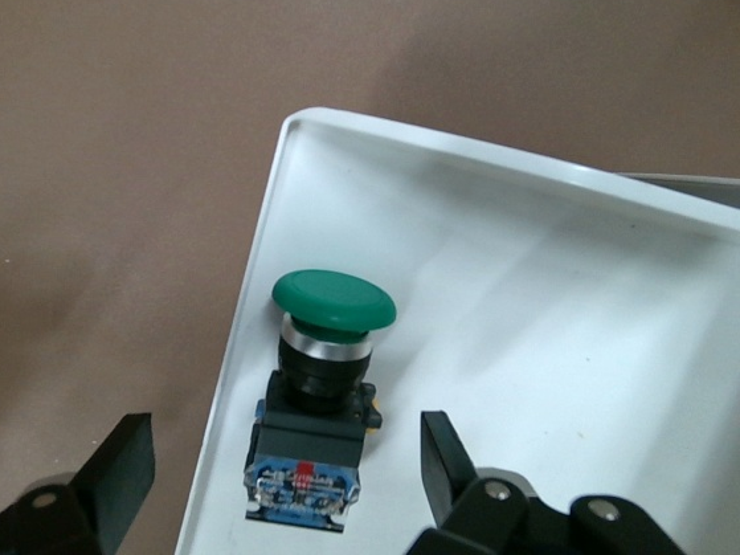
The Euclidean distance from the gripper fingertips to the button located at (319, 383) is 0.9 inches.
